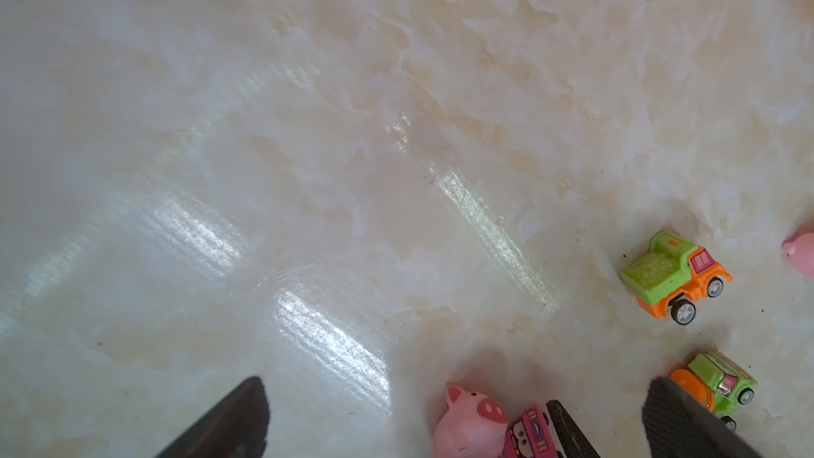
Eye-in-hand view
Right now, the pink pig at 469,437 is 121 millimeters from the gripper tips.
